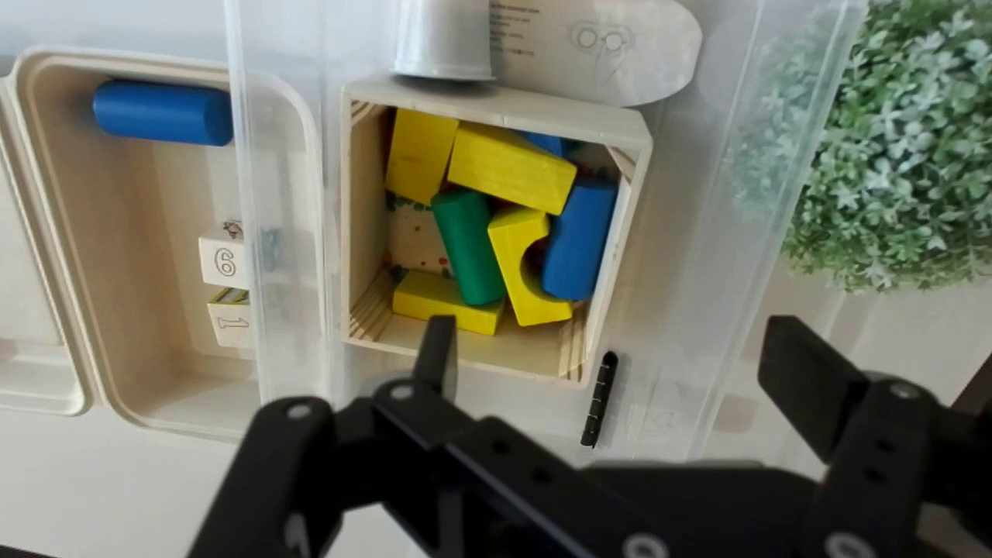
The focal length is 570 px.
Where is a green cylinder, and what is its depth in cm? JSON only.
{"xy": [459, 208], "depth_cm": 28.6}
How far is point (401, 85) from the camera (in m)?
0.256
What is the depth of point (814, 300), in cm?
33.3
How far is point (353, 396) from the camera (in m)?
0.356
